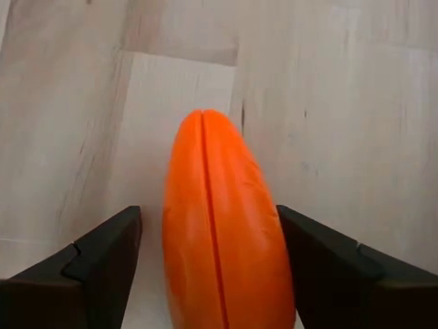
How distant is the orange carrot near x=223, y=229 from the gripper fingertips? 2.7 centimeters
